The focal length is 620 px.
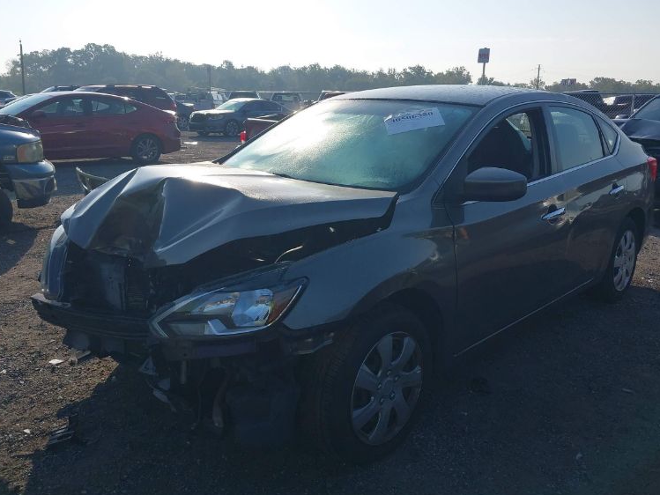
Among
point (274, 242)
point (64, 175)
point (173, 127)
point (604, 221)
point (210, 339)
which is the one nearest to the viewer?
point (210, 339)

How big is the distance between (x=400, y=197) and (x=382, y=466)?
4.44ft

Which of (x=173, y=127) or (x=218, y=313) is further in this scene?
(x=173, y=127)

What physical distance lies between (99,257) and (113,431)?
0.95 meters

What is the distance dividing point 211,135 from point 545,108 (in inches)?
898

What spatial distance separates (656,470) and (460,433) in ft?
3.20

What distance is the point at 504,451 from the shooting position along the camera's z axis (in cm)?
319

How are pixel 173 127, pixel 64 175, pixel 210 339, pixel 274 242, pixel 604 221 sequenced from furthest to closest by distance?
pixel 173 127 > pixel 64 175 > pixel 604 221 > pixel 274 242 > pixel 210 339

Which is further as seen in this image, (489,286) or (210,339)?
(489,286)

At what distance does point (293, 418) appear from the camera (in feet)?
8.97

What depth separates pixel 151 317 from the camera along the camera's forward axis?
9.21ft

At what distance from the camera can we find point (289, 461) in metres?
3.09

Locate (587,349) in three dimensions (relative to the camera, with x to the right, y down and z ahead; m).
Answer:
(1.87, 0.74, 4.46)

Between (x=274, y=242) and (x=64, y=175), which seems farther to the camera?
(x=64, y=175)

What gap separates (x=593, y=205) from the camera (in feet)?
14.8

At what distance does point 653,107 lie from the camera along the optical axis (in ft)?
31.8

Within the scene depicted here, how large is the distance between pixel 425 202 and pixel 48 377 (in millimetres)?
2576

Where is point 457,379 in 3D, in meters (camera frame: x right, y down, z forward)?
(0.83, 0.85, 3.99)

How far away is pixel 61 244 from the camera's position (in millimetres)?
3398

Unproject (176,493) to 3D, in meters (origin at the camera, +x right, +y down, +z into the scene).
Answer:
(-0.70, 1.13, 2.85)

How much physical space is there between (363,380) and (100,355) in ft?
4.30

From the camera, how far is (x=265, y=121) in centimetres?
1526

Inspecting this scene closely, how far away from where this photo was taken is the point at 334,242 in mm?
2897
